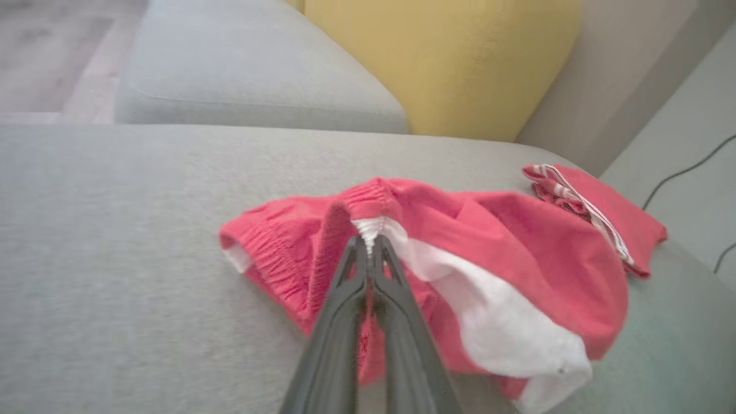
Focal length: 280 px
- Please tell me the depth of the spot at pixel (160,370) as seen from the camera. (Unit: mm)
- 139 millimeters.
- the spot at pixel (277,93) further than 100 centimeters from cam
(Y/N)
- N.
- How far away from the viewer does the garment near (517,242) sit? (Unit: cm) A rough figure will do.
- 12 centimeters.
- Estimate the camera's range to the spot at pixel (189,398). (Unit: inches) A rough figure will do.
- 5 inches.
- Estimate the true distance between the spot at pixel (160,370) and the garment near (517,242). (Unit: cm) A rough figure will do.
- 18 centimeters.
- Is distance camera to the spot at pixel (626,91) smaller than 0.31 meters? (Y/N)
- N.
